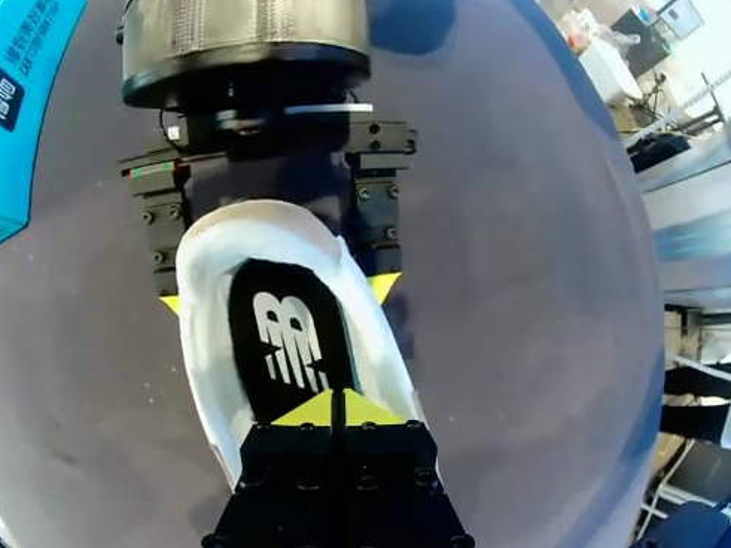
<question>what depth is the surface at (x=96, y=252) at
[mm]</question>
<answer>168 millimetres.</answer>
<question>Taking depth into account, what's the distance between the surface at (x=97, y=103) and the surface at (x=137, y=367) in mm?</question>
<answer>Just about 236 millimetres.</answer>
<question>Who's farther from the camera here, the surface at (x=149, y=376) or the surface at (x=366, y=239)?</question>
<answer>I think the surface at (x=149, y=376).</answer>
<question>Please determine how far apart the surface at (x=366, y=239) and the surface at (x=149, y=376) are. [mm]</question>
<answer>Best guess: 172 millimetres.</answer>
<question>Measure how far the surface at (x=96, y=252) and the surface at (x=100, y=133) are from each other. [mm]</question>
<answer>Straight line: 106 millimetres.</answer>
